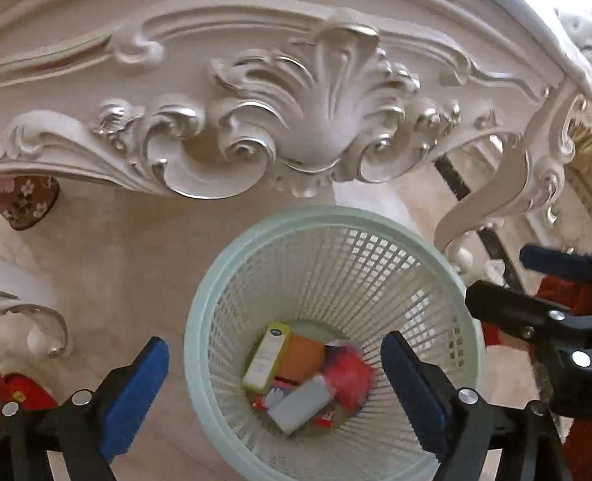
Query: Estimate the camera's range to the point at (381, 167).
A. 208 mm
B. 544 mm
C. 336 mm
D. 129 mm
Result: A. 208 mm
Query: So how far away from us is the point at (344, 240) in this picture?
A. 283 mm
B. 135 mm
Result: A. 283 mm
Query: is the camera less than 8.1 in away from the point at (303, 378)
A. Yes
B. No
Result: B. No
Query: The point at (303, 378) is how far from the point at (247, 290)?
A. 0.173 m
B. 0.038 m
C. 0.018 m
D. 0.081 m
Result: A. 0.173 m
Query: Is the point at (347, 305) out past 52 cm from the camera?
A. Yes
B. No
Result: B. No
